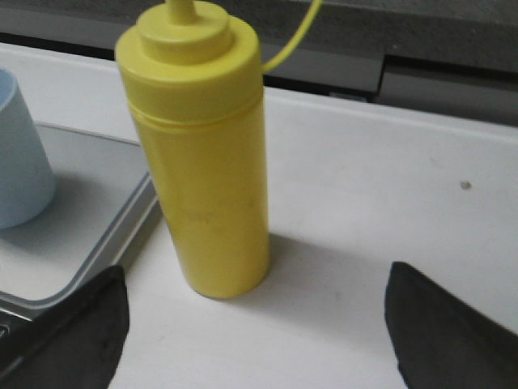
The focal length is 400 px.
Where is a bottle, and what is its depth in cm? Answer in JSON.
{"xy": [189, 57], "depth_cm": 15.1}
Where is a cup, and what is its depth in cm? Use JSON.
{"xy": [27, 182], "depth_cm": 24.8}
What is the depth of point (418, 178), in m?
0.337
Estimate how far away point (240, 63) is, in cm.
15.5
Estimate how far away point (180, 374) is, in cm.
23.2
